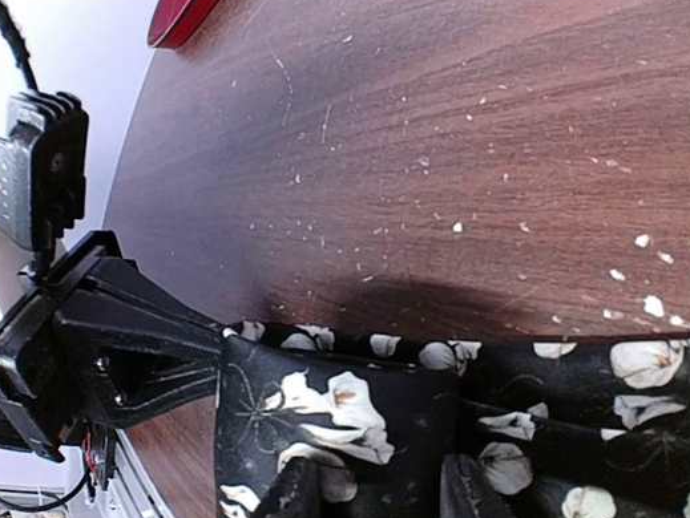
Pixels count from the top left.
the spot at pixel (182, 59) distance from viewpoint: 42.3 centimetres.
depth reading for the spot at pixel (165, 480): 26.5 centimetres.
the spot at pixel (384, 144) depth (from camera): 16.1 centimetres.
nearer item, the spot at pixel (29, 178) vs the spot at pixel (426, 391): The spot at pixel (426, 391).
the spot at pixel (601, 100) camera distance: 10.0 centimetres.
